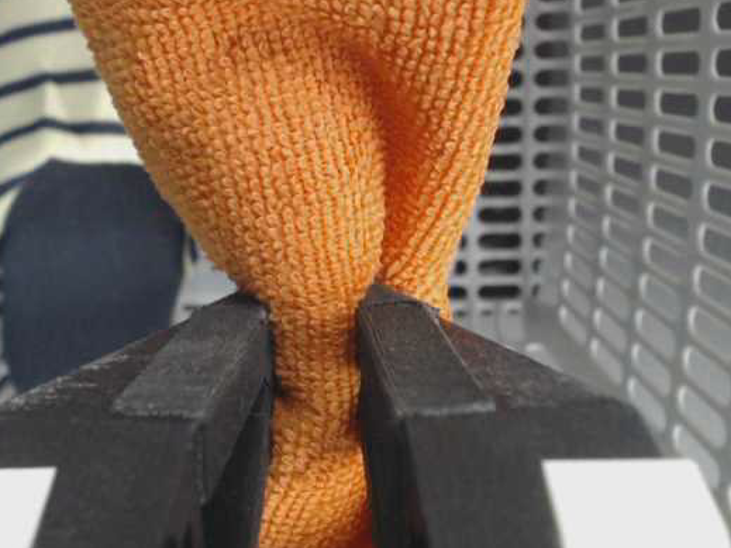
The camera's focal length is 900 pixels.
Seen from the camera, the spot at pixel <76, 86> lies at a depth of 31 cm.
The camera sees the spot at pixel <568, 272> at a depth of 43 cm.
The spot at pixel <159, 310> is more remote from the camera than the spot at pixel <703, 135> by 7 cm.
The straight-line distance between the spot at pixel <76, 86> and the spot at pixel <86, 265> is 9 cm.
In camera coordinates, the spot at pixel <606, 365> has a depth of 40 cm.
